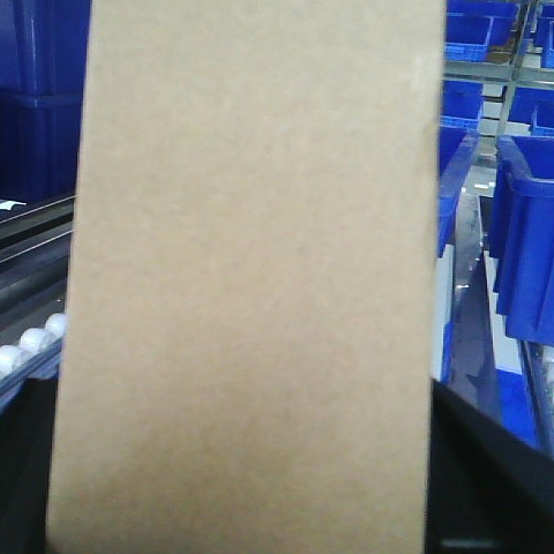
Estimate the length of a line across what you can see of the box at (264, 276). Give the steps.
True span ≈ 5.1 cm
Edges: (69, 270), (432, 283)
Span in pixels = sqrt((432 - 69)^2 + (283 - 270)^2) = 363 px
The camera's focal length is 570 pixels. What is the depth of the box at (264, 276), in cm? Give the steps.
Distance from the camera = focal length * true span / span in pixels = 570 * 5.1 / 363 = 8.0 cm
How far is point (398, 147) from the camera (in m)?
0.08
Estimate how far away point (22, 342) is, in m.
0.54
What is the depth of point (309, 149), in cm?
8.1
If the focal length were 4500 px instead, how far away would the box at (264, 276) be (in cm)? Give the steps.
Distance from the camera = focal length * true span / span in pixels = 4500 * 5.1 / 363 = 63.2 cm
